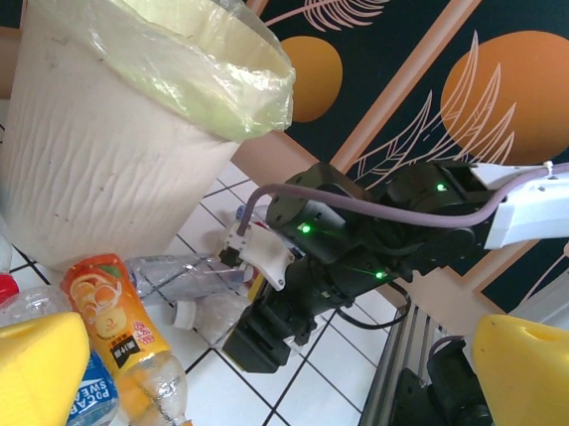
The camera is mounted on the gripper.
In a top-bottom mirrored copy of this photo, which side shows the blue-labelled bottle located at <92, 401>, right or left?
A: right
B: left
Answer: B
If the picture were flipped upside down, would the blue-labelled bottle located at <92, 401> be below the orange-labelled bottle located at <108, 318>?
A: no
B: yes
Answer: A
With a dark bar growing down from the image's top, would the blue-labelled bottle located at <92, 401> stay uncovered longer than the orange-labelled bottle located at <108, 318>?
A: yes
B: no
Answer: A
